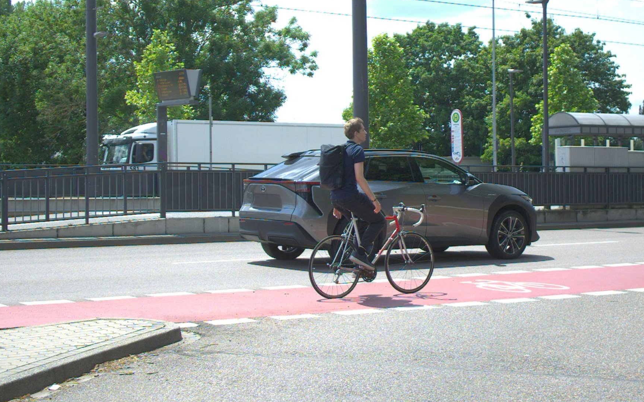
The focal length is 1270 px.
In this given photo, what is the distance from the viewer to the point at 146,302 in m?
13.2

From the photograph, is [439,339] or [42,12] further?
[42,12]

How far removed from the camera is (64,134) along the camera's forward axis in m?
74.6

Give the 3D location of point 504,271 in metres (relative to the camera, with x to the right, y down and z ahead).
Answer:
(2.44, 0.94, 16.99)

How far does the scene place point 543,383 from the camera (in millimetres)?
8710

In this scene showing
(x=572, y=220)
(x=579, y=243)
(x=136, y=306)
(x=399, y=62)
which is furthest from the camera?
(x=399, y=62)

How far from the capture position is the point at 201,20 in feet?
231

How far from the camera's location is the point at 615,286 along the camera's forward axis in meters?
15.4

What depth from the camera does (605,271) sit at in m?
17.0

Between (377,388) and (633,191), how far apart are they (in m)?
21.3

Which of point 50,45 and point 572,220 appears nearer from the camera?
point 572,220

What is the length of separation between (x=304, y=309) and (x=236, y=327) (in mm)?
1434

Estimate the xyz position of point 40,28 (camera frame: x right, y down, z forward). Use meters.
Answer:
(-16.33, -9.96, 73.88)

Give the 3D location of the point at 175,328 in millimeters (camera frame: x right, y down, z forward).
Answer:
(-1232, 1065, 10687)

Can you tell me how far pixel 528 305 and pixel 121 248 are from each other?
897 centimetres

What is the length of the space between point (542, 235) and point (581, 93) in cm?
4712

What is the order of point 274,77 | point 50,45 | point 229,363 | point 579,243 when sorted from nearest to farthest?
1. point 229,363
2. point 579,243
3. point 274,77
4. point 50,45

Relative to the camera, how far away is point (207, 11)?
233 feet

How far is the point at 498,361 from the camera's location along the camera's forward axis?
9.73 meters

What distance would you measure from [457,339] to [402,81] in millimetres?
53279

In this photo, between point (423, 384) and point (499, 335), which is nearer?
point (423, 384)

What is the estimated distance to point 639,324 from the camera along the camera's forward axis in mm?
11941

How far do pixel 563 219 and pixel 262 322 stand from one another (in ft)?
54.3
